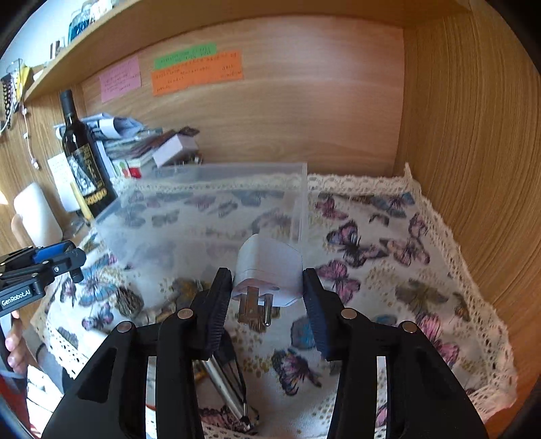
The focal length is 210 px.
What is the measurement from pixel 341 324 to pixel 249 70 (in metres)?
0.411

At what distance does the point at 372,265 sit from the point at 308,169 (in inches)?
10.48

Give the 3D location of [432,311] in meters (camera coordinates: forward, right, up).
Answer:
(0.142, 0.165, -0.087)

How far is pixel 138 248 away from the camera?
0.869 ft

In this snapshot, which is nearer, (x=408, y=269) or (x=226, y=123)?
(x=408, y=269)

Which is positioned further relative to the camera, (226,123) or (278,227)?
(226,123)

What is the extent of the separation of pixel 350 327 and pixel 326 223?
0.228 meters

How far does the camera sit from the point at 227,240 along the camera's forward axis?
0.888ft

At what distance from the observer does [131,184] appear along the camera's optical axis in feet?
1.188

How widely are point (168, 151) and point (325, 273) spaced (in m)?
0.350

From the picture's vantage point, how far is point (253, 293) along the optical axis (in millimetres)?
100

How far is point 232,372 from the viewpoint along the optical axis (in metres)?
0.141

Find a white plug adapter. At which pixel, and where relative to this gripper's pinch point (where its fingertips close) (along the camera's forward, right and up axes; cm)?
(270,266), offset (-2.5, 0.2, 1.5)

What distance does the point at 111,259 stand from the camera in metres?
0.247

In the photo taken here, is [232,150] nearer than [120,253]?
No

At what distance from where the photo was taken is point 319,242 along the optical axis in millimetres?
255

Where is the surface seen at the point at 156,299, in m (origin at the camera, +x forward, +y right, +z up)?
(0.200, -0.122, -0.085)

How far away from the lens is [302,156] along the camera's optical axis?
0.411 meters

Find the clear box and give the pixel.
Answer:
[203, 209]
